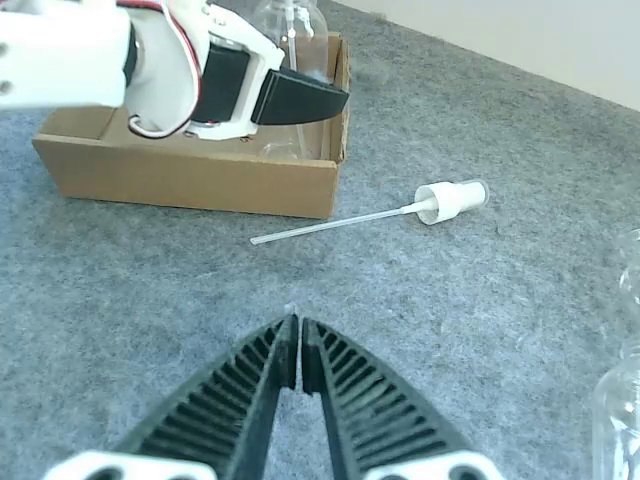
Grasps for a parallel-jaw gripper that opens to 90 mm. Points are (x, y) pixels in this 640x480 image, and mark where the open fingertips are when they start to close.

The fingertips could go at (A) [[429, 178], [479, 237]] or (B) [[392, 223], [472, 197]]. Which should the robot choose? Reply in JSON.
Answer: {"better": "A", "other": "too_narrow"}

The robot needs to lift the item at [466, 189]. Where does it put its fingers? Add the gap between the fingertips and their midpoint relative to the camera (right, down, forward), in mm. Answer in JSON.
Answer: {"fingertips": [[411, 177], [459, 246]], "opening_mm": 58, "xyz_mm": [60, -18, 266]}

